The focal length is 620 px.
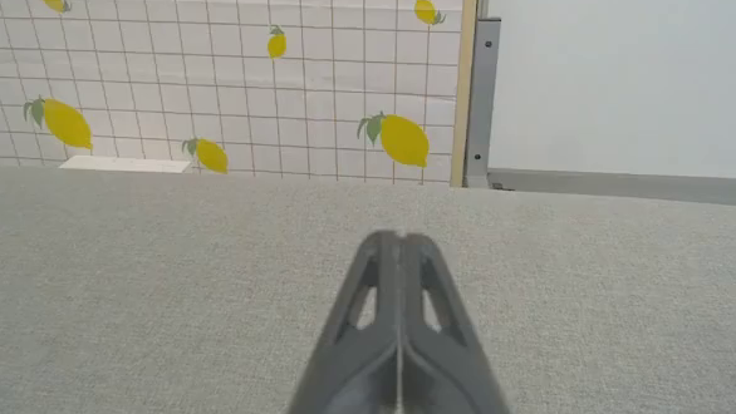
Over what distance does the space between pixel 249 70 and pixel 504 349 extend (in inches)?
30.93

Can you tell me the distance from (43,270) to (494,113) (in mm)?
914

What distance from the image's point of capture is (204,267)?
0.402m

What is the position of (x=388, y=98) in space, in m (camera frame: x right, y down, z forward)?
(0.036, -0.176, 1.006)

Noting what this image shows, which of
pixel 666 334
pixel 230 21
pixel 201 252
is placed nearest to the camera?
pixel 666 334

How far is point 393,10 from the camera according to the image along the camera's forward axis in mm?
940

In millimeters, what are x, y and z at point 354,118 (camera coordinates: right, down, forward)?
(-20, -147, 1030)

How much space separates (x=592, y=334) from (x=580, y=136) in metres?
0.893

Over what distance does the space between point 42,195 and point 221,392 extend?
285 mm

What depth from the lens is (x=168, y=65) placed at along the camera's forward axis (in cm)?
102.2

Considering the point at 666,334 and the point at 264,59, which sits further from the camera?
the point at 264,59

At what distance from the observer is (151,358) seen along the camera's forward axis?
0.329 m

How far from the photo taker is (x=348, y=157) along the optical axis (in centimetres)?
106.7

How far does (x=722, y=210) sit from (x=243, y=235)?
39.1 centimetres

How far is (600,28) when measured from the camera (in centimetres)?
107.1

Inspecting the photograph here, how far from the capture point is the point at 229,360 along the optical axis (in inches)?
12.91

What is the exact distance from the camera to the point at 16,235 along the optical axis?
1.440 feet

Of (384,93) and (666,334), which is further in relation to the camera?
(384,93)

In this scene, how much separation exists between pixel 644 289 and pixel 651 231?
89mm

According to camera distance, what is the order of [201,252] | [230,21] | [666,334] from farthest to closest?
[230,21], [201,252], [666,334]

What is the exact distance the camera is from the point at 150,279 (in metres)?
0.390

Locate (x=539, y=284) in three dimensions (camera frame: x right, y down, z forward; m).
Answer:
(0.109, 0.049, 0.392)
